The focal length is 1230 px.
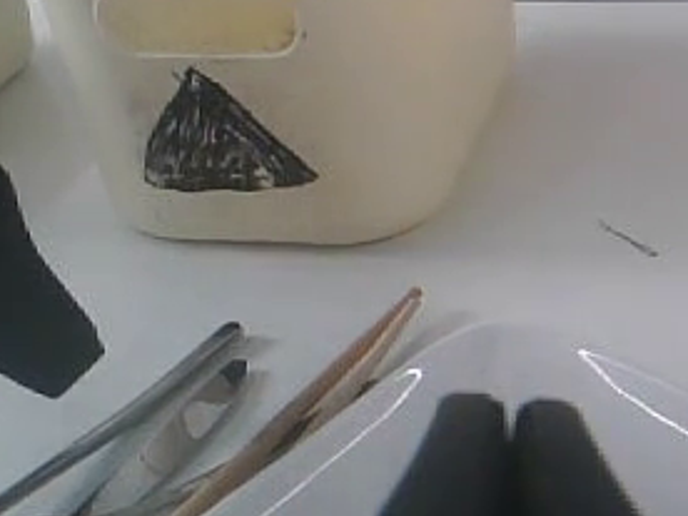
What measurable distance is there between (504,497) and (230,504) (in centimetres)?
27.2

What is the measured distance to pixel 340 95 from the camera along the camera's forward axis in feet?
1.587

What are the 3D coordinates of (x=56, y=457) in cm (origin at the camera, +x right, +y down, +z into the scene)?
(-9.8, 6.8, 45.1)

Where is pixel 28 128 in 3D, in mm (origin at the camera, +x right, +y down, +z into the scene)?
(-175, -74, 718)

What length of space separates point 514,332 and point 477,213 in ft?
0.486

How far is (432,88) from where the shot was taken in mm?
505

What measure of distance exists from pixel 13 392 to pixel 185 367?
0.230 ft

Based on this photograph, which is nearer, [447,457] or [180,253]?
[447,457]

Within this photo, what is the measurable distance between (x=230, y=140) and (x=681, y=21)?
0.328 meters

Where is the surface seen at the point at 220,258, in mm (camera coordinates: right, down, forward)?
(-54, 0, 560)

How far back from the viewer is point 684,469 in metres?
0.364

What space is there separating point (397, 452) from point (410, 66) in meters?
0.172

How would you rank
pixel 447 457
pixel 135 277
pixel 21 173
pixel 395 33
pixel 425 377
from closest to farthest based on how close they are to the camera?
pixel 447 457
pixel 425 377
pixel 395 33
pixel 135 277
pixel 21 173

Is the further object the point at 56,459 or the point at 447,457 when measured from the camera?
the point at 56,459

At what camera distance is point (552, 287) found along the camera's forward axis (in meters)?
0.494

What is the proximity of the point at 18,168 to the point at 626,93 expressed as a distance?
32.3cm

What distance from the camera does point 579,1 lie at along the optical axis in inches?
30.14

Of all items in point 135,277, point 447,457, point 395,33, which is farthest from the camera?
point 135,277

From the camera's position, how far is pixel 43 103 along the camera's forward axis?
74.7 cm

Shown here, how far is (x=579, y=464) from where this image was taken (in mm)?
103

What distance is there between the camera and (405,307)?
1.586 ft

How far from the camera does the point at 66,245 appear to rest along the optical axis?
59.3 centimetres

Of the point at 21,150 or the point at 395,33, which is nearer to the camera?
the point at 395,33
